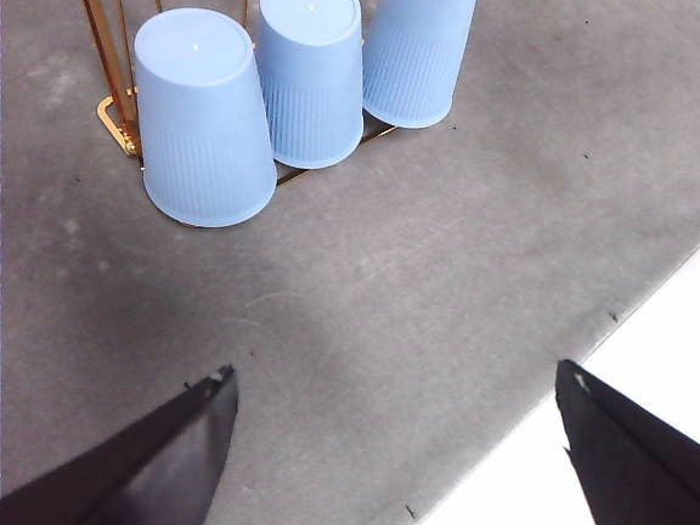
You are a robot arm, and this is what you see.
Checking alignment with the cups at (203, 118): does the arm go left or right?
Left.
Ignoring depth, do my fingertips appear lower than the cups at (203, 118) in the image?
Yes.
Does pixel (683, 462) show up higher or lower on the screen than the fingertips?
Lower.
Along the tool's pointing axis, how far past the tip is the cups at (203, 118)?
Around 18.1 centimeters.
